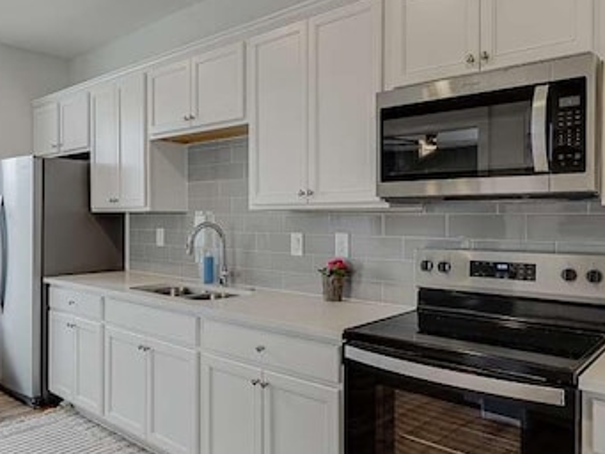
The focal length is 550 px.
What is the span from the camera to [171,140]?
11.6 ft

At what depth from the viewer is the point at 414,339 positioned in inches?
72.6

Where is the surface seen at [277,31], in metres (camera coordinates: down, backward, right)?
(-0.96, -2.64, -0.12)

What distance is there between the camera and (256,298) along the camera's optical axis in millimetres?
2868

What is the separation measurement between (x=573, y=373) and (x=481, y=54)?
1.12 metres

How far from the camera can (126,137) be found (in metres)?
3.59

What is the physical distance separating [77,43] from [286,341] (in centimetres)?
345

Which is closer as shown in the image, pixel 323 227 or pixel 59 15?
pixel 323 227

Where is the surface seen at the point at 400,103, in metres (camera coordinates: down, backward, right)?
(-0.48, -2.13, 0.38)

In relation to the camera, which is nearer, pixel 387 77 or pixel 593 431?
pixel 593 431

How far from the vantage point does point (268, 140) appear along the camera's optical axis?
270 centimetres

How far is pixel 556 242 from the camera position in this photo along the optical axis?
6.94ft

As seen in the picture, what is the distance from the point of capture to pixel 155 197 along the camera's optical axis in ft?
11.4

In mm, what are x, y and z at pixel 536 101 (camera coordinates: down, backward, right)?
(-405, -1776, 753)

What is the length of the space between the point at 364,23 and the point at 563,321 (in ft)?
4.66

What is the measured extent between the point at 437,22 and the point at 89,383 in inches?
113

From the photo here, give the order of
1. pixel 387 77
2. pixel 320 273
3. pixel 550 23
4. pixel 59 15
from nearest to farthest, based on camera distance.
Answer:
1. pixel 550 23
2. pixel 387 77
3. pixel 320 273
4. pixel 59 15

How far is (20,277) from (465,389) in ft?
10.7

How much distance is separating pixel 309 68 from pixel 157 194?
58.1 inches

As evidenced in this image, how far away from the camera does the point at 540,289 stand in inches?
82.7

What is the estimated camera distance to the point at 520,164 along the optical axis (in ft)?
6.11

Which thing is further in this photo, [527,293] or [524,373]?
[527,293]

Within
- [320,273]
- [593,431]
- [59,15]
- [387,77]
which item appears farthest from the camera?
[59,15]
